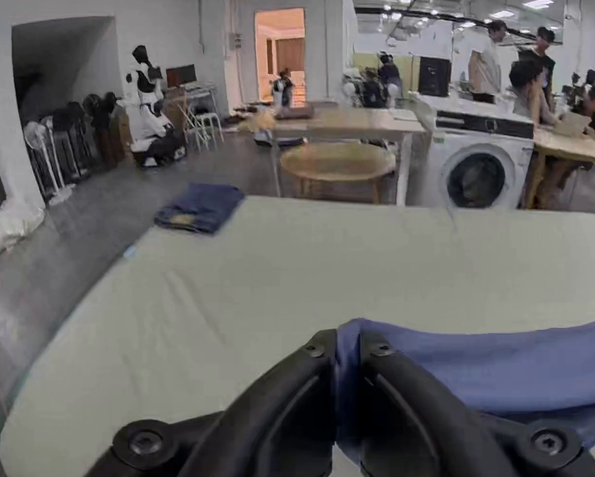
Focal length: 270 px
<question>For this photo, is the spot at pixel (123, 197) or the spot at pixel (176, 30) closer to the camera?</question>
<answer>The spot at pixel (123, 197) is nearer.</answer>
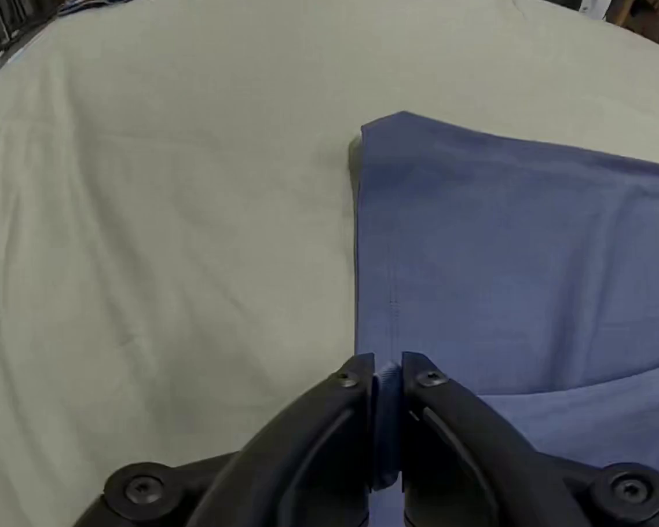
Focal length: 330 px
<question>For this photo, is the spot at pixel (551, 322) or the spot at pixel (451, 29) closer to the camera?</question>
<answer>The spot at pixel (551, 322) is nearer.</answer>
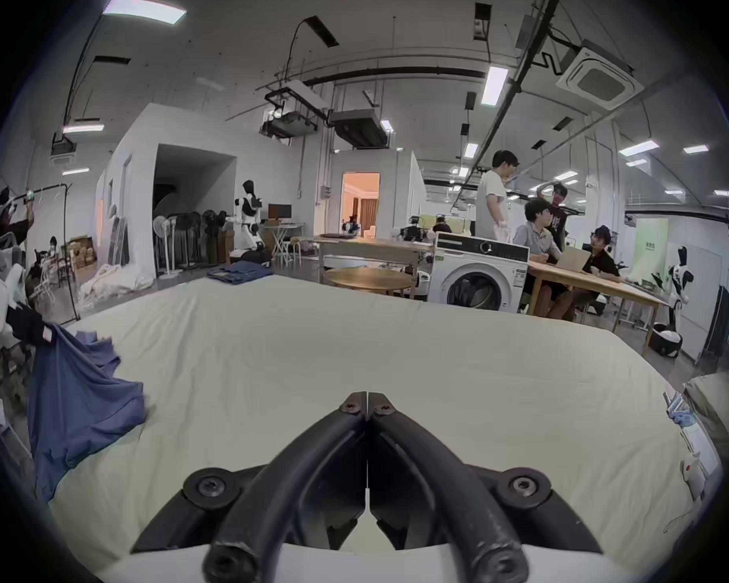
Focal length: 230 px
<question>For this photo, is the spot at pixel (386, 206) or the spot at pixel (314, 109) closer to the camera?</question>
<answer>The spot at pixel (314, 109) is nearer.</answer>
